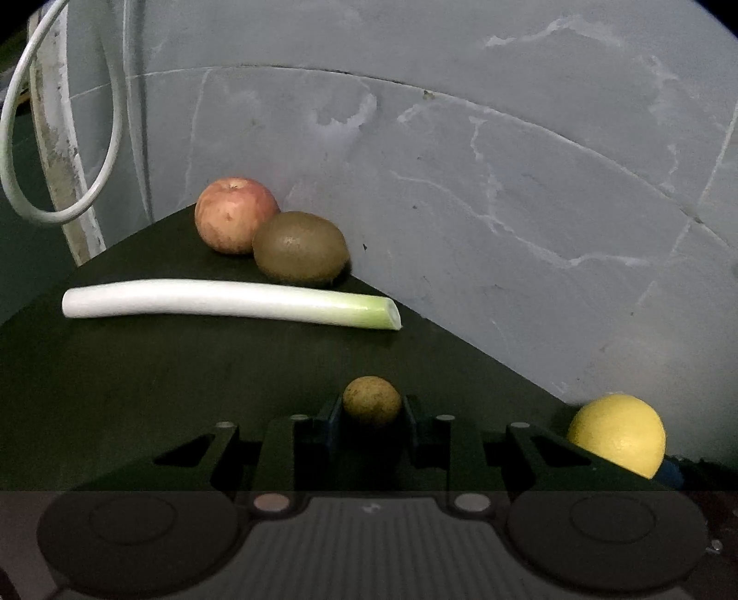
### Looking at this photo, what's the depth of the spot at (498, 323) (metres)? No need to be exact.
0.21

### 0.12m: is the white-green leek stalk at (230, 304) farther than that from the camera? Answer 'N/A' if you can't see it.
Yes

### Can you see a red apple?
Yes

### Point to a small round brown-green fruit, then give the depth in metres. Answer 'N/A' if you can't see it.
(371, 401), 0.15m

